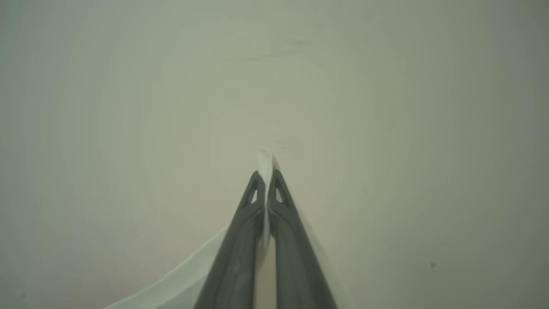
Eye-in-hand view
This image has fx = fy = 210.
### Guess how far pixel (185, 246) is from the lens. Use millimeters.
287 mm

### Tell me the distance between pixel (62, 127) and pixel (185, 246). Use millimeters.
338 mm

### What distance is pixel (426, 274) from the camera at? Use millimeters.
265 mm

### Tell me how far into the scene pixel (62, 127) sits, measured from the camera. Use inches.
14.6 in

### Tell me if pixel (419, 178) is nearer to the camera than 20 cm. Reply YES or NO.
NO

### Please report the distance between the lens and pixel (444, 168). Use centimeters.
28.1 cm

